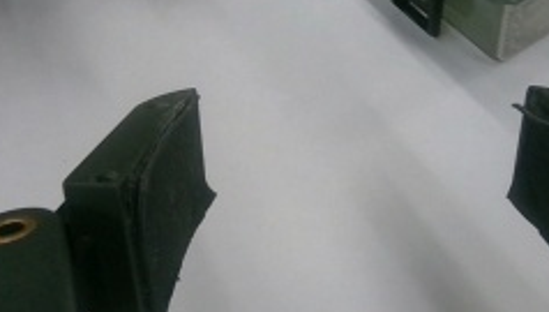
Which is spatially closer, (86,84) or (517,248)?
(517,248)

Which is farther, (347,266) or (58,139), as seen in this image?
(58,139)

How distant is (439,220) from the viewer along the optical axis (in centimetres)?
15.4

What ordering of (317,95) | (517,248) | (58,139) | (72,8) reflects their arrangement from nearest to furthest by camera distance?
(517,248) → (317,95) → (58,139) → (72,8)

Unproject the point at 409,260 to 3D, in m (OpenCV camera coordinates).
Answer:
(0.041, 0.032, 0.151)

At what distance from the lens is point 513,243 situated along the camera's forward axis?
0.144 metres

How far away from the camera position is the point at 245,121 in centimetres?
19.6

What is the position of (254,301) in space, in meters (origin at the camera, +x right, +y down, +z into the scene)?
(-0.006, 0.045, 0.159)

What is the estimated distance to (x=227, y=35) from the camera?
225 mm

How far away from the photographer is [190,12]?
24.0cm

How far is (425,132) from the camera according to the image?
0.171 metres

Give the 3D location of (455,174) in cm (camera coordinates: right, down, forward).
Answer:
(6.0, 0.6, 16.0)

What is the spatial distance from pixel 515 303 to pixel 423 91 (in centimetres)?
8.0

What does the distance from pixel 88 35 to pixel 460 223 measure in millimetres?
195

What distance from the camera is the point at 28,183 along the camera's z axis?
21.2cm

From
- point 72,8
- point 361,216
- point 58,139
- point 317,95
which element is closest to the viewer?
point 361,216

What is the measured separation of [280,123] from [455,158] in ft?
0.216

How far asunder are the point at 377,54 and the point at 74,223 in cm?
14.8

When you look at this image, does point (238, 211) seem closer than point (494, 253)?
No

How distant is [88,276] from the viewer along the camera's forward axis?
0.250 ft

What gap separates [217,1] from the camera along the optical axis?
23.9cm

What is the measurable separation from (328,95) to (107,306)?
0.429 feet

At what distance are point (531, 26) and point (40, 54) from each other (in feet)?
0.730
